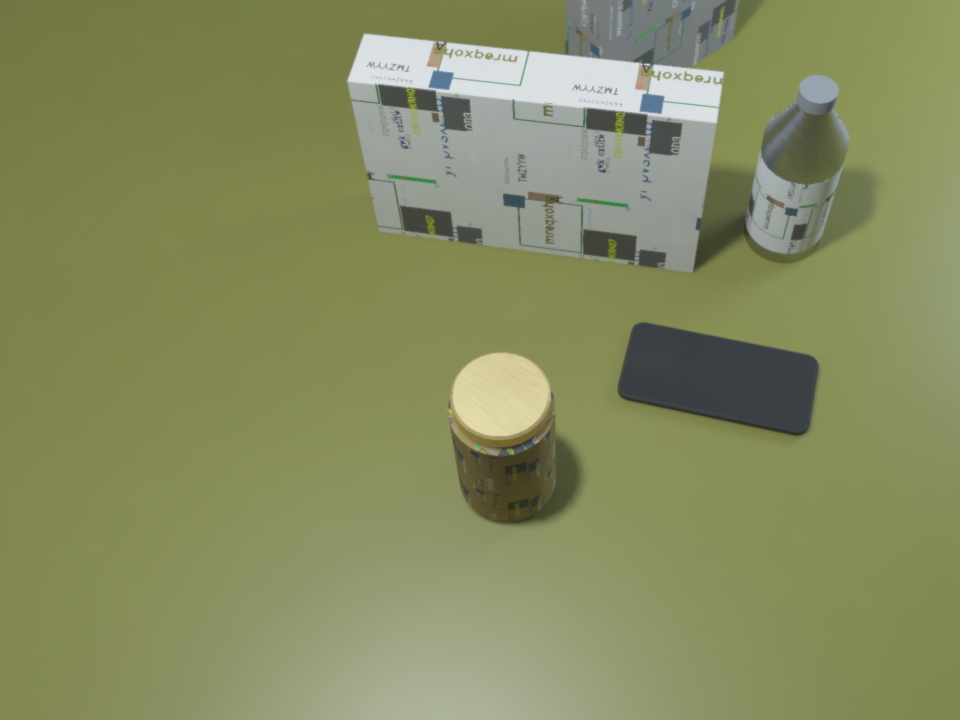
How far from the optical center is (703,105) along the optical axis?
926 millimetres

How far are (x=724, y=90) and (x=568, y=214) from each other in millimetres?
262

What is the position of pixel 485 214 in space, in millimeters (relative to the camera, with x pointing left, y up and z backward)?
(-5, 129, -1074)

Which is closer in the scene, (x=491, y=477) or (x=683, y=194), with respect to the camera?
(x=491, y=477)

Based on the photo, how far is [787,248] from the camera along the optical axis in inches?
41.95

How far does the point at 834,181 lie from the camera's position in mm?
1002

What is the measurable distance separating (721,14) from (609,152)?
0.997ft

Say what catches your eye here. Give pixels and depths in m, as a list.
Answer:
- jar (503, 436): 0.850 m
- phone (719, 378): 1.018 m

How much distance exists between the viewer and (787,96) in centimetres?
118.8

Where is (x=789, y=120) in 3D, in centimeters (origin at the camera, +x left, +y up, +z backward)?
(-24.9, 19.2, -96.9)

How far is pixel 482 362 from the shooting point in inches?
34.72

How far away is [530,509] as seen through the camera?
0.95 meters

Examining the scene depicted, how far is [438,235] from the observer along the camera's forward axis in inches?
43.91

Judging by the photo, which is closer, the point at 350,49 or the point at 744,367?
the point at 744,367

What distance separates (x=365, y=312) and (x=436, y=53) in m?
0.24

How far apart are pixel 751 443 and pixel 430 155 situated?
360 mm

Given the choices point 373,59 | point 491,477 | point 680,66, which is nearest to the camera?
point 491,477

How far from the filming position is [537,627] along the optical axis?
3.030 feet
